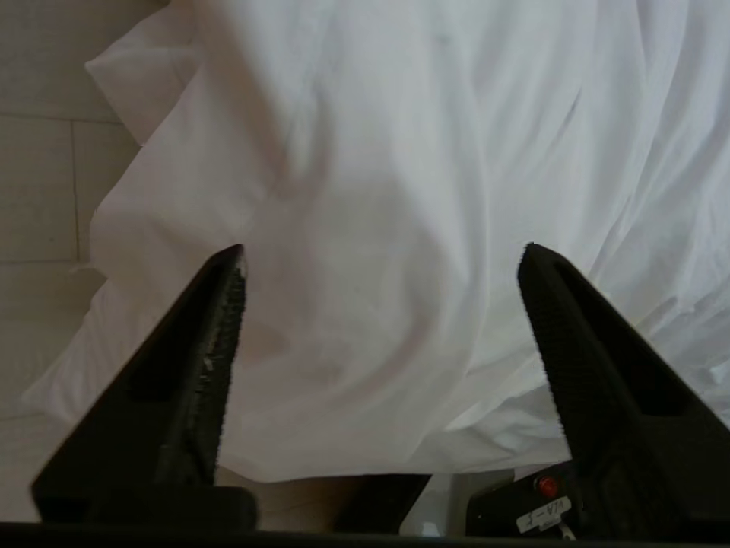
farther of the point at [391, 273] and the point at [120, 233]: point at [391, 273]
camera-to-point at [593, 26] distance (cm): 23.9
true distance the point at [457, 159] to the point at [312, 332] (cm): 9.3
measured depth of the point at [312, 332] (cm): 20.5
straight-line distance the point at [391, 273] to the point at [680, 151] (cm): 18.9
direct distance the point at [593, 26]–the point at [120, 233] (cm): 23.1
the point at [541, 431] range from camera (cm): 57.6
